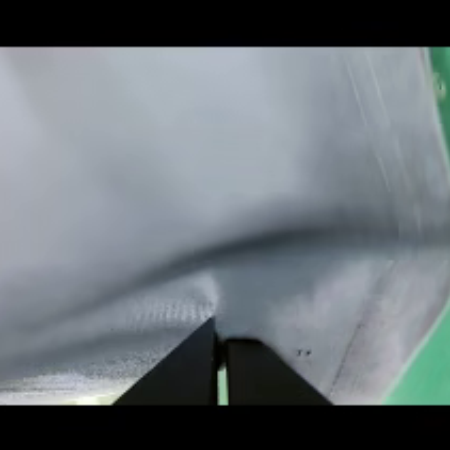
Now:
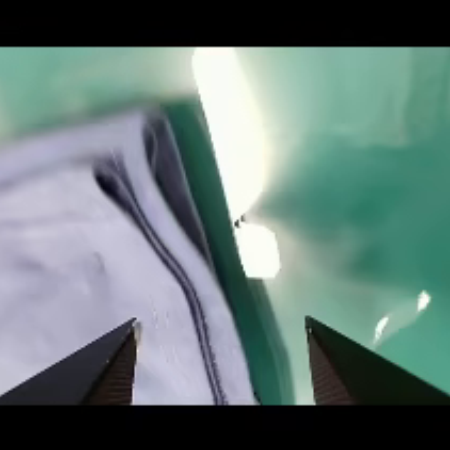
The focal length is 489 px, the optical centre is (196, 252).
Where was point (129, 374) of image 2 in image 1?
on the gripper
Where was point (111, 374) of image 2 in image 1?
on the gripper
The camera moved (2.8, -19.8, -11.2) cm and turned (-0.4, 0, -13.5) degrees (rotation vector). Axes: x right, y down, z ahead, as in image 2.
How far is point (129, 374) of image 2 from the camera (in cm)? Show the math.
In image 1: it moves with the camera, so can't triangulate
Estimated depth ≈ 18.5 cm
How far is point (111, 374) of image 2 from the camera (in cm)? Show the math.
In image 1: it moves with the camera, so can't triangulate
Estimated depth ≈ 16.3 cm
